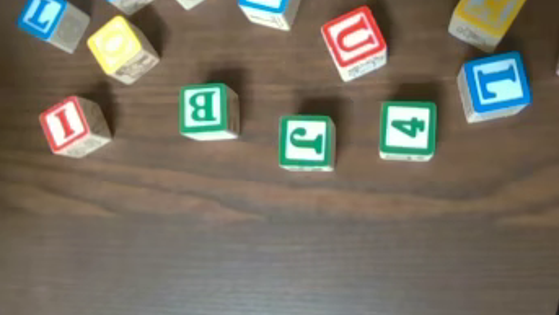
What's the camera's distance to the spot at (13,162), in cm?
Approx. 38.3 cm.

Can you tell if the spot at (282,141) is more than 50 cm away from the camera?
No.

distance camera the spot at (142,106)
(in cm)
Approx. 36.6 cm.

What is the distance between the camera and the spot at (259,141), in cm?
Approx. 34.7 cm.

